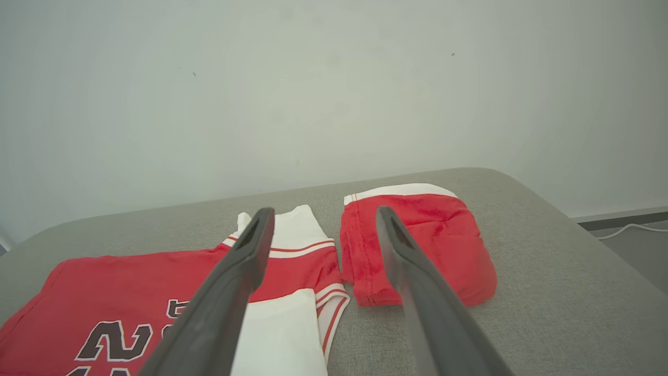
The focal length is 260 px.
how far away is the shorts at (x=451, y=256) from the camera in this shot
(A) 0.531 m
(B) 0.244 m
(B)

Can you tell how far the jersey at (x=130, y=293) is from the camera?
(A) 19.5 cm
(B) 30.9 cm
(B)

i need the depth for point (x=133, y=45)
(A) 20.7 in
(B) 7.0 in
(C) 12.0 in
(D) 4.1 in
(A)

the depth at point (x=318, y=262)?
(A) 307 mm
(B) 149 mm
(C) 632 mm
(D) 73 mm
(A)

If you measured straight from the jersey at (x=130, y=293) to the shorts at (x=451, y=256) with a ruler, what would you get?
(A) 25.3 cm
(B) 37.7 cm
(B)

